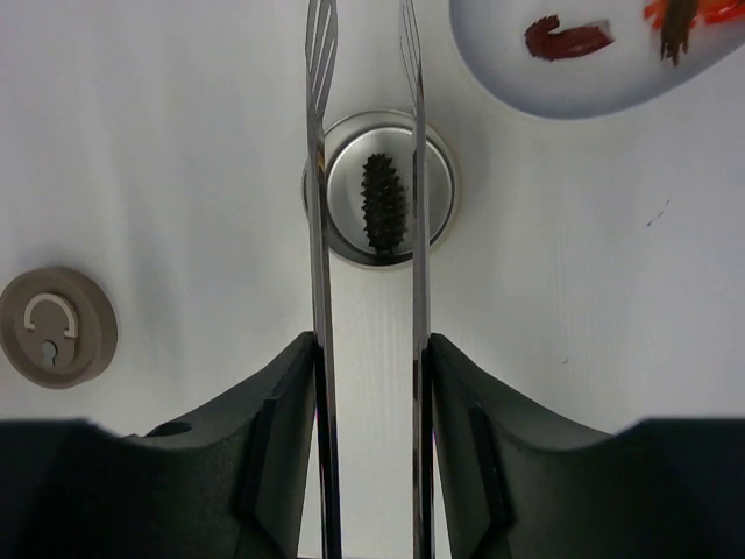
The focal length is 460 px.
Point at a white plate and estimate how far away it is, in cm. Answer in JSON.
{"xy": [547, 93], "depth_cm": 32.0}
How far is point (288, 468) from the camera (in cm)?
9.8
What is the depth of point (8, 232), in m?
0.432
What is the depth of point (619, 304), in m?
0.348
